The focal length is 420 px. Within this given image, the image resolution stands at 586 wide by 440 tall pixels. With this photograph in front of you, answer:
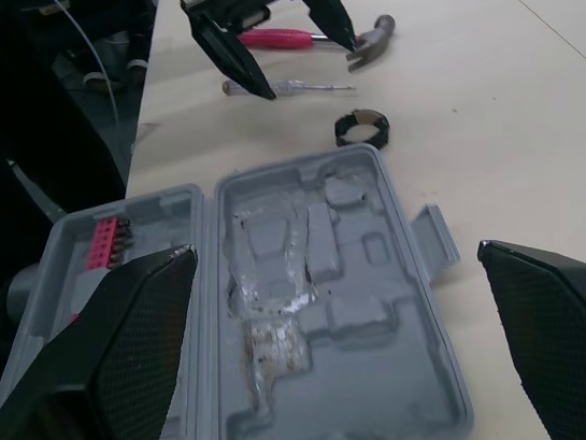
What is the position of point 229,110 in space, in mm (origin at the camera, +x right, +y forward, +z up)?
(-60, 400, 104)

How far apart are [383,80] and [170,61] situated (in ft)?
0.835

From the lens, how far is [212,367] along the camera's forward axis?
22.6 centimetres

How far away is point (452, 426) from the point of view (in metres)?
0.186

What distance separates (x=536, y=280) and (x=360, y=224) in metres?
0.196

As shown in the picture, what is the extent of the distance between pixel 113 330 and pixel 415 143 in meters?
0.299

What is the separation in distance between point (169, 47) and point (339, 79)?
0.781 feet

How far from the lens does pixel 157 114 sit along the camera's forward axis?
1.379 feet

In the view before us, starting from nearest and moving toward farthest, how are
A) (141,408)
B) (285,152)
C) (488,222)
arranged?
(141,408)
(488,222)
(285,152)

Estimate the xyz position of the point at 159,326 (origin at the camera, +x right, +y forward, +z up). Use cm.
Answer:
(-2.4, 7.7, -1.9)

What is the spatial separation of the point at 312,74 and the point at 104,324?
38.6 centimetres

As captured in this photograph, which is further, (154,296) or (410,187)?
(410,187)

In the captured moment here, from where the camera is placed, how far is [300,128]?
362mm

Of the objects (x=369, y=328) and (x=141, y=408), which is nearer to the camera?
(x=141, y=408)

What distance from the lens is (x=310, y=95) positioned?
0.391m

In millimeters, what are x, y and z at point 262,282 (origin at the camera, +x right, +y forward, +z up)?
(-18, 260, -38)

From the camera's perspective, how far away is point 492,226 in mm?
263

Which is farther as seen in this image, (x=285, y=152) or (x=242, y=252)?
(x=285, y=152)

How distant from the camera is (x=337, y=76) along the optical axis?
40.1cm

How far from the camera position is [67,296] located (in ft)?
0.926

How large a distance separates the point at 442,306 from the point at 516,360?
0.500 feet

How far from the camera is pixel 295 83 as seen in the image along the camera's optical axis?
402mm

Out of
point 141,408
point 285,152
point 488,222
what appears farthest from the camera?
point 285,152
